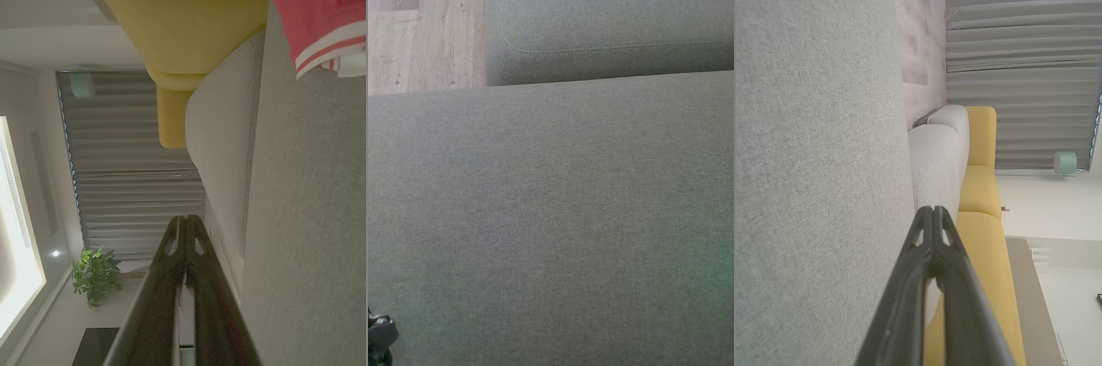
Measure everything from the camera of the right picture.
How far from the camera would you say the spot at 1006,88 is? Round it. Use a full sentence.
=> The spot at 1006,88 is at a depth of 11 feet.
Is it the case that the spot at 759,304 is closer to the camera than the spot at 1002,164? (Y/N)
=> Y.
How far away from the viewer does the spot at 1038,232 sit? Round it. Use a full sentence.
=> The spot at 1038,232 sits 6 feet from the camera.
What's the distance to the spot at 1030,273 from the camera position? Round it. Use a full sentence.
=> The camera is separated from the spot at 1030,273 by 5 feet.
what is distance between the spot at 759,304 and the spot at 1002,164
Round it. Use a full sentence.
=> As the crow flies, the spot at 759,304 to the spot at 1002,164 is 12 feet.
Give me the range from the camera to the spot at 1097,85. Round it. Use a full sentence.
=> Measured from the camera, the spot at 1097,85 is 10 feet away.
